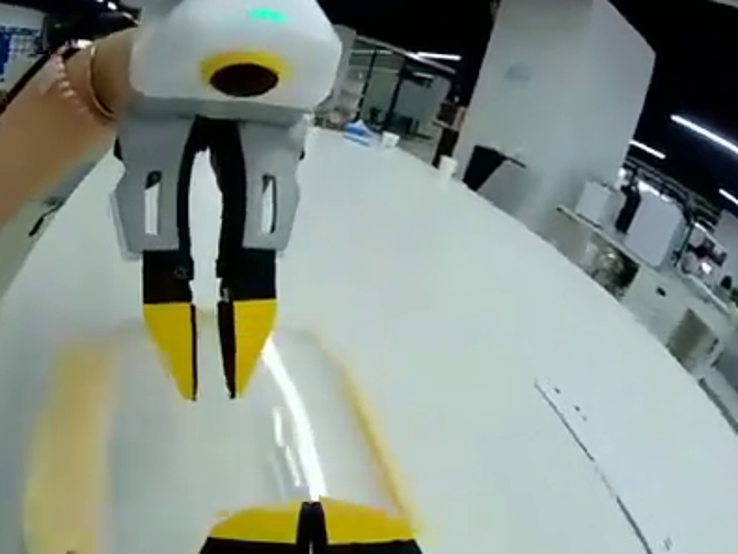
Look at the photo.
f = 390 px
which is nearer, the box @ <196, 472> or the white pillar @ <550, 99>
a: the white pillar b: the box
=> b
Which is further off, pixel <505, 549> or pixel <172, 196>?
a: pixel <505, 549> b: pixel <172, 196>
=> a
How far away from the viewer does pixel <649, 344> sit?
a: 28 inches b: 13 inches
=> a
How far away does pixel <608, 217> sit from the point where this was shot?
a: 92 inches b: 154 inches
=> a
